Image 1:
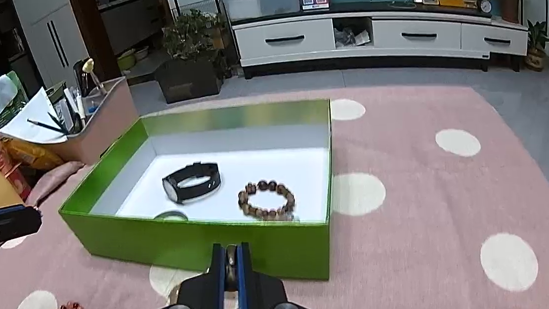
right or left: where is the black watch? left
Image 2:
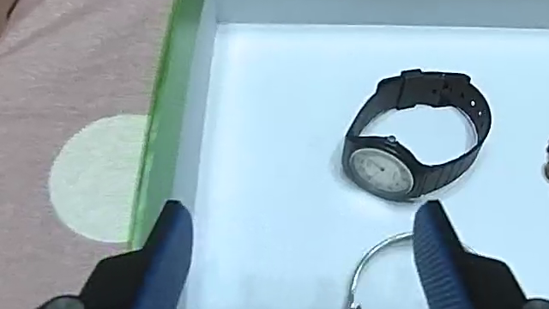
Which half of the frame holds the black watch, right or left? right
